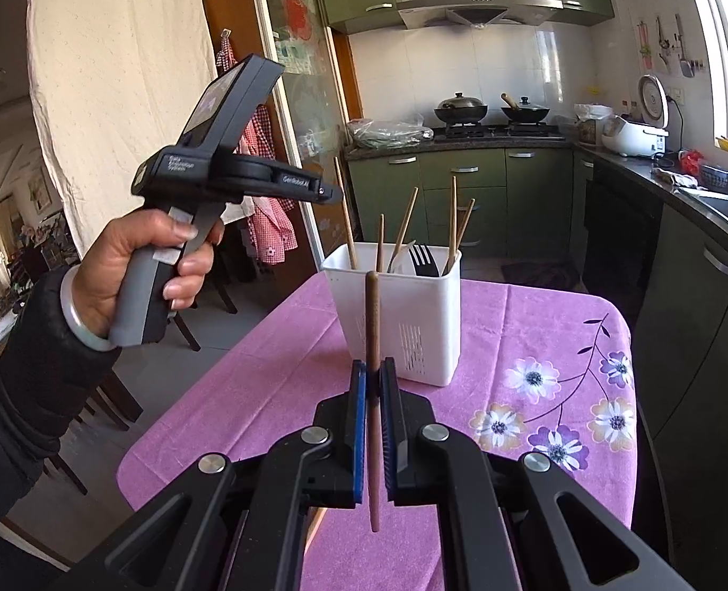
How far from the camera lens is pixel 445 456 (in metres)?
0.07

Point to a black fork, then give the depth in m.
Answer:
(421,259), 0.354 m

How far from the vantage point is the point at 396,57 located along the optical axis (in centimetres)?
176.6

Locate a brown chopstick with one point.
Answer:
(372,367)

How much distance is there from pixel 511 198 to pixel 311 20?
1510 millimetres

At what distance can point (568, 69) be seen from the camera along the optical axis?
1.48m

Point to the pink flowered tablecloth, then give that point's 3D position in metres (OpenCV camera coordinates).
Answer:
[528,324], at (0.241, 0.043, 0.434)

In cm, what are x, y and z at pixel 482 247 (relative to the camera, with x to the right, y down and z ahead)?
(70.9, -29.0, 185.8)

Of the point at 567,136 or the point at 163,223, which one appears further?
the point at 567,136

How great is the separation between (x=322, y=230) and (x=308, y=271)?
204 mm

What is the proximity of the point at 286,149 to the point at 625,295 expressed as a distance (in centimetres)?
147.6

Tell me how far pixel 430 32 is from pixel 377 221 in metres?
1.39

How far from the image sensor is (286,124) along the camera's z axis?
1.14 m

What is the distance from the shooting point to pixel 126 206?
0.81 meters

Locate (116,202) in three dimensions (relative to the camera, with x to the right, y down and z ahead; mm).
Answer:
(-768, -288, 769)

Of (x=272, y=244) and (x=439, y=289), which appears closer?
(x=439, y=289)

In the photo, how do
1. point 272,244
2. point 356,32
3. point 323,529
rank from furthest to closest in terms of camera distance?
point 356,32 > point 272,244 > point 323,529

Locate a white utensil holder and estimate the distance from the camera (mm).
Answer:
(396,324), 348 mm

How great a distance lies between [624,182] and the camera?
875 millimetres

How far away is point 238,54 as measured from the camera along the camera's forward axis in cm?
103.4

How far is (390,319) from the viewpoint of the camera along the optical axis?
0.35 metres
